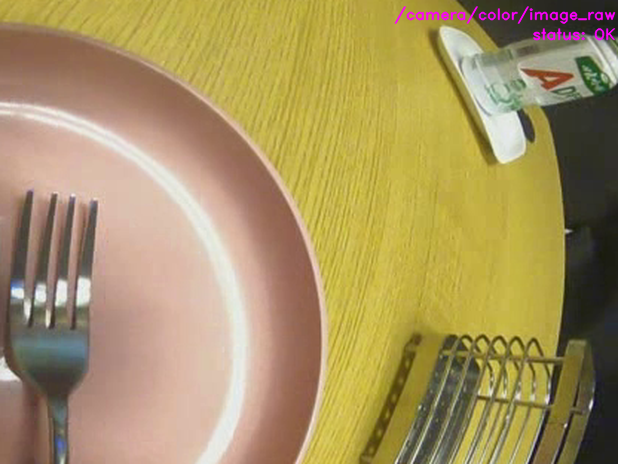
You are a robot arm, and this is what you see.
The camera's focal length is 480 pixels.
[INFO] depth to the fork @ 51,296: 11.3 cm
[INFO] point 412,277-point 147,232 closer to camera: Point 147,232
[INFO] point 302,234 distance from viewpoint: 16.2 cm
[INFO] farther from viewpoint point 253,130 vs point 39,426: Point 253,130
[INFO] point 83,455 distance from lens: 11.5 cm
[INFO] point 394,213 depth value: 27.3 cm
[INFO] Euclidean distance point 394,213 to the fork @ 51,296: 20.3 cm
